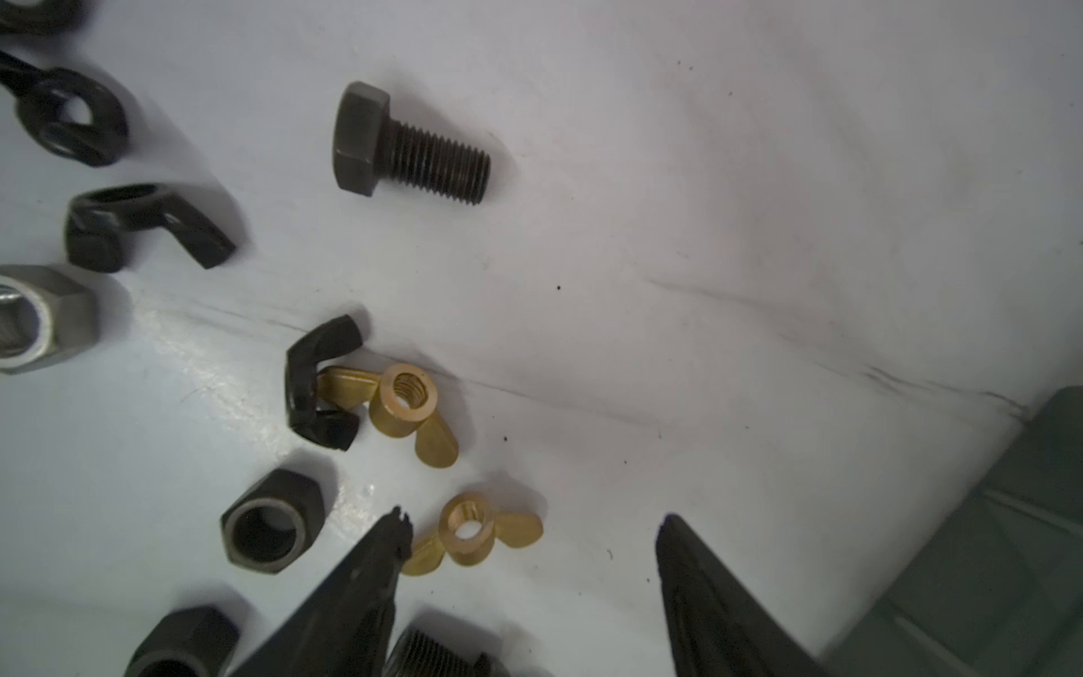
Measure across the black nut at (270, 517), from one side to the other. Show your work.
True span ≈ 2.3 cm
Edge pixels: (247, 492), (302, 553)
Span in pixels = √((302 - 247)² + (553 - 492)²) = 82 px
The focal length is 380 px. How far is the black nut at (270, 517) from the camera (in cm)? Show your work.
Distance from the camera = focal length · true span / span in pixels = 380 · 2.3 / 82 = 10.7 cm
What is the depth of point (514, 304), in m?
0.129
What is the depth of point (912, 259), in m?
0.154
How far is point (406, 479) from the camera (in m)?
0.130
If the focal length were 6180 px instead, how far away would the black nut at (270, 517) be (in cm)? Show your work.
Distance from the camera = focal length · true span / span in pixels = 6180 · 2.3 / 82 = 173.3 cm
